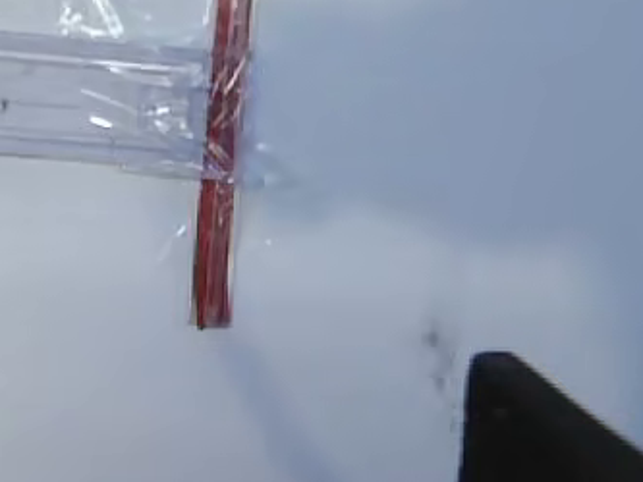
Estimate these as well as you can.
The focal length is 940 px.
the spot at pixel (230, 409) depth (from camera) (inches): 11.4
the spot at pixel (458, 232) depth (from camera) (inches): 11.5
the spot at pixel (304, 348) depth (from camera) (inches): 11.4
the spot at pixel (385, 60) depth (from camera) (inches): 11.1
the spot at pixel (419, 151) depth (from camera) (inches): 11.3
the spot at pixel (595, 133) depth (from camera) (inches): 11.5
